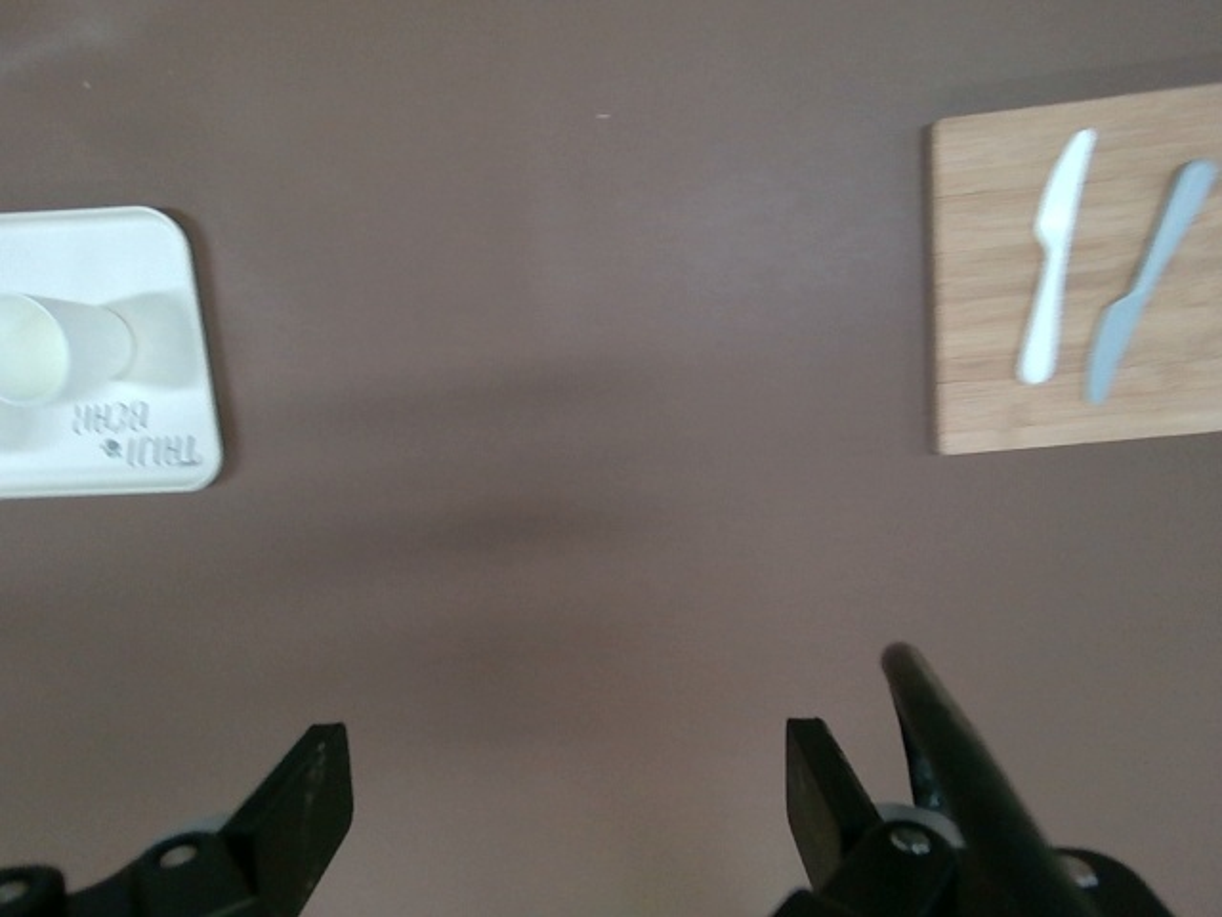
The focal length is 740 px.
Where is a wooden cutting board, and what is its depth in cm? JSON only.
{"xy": [990, 161], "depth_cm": 50.5}
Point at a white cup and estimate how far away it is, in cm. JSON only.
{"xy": [62, 348], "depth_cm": 53.1}
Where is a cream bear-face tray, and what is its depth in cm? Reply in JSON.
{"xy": [138, 430], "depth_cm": 59.6}
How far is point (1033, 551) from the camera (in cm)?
57.6
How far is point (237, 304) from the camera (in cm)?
57.3
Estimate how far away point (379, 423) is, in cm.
58.6
